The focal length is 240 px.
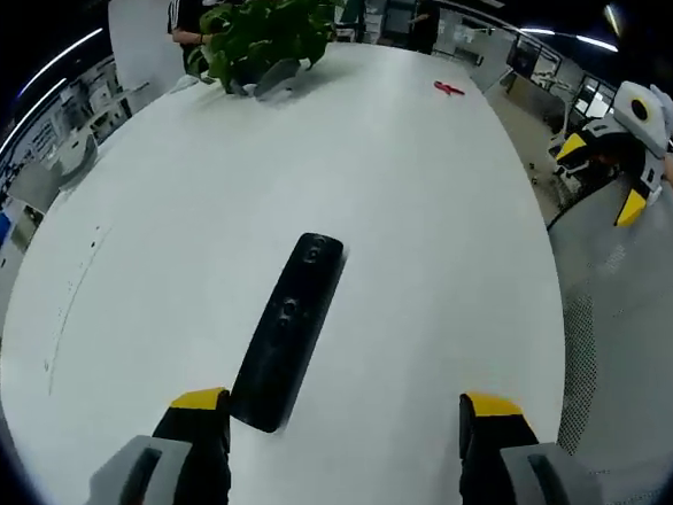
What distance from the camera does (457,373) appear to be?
0.147 meters

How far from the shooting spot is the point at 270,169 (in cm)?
27.1

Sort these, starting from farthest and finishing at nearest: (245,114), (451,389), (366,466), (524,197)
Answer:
(245,114) > (524,197) > (451,389) > (366,466)

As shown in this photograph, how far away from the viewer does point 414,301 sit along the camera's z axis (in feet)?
0.593

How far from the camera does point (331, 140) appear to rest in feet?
1.005

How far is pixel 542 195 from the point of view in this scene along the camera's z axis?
61.84 inches

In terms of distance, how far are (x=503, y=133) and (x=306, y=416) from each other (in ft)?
1.918

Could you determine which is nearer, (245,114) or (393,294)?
(393,294)

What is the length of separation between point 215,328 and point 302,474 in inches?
4.99

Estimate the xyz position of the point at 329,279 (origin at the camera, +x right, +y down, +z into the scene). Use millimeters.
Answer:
(-6, 20, 181)

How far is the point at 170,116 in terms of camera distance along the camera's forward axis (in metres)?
0.440

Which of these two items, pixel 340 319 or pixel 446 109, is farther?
pixel 446 109

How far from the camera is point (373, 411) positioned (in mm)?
135

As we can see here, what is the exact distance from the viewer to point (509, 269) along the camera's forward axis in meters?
0.197

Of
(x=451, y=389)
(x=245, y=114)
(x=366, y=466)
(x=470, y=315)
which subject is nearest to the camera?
(x=366, y=466)

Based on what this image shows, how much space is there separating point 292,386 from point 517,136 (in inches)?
121.25

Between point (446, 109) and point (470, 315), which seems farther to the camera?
point (446, 109)

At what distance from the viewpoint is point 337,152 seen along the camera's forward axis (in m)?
0.290

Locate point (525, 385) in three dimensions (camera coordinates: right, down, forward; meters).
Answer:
(0.160, 0.108, 0.135)

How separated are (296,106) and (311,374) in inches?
16.80

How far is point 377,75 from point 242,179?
21.22 inches

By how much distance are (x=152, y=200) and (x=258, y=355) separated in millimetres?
269

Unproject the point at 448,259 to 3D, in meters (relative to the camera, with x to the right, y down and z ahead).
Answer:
(0.100, 0.005, 0.202)
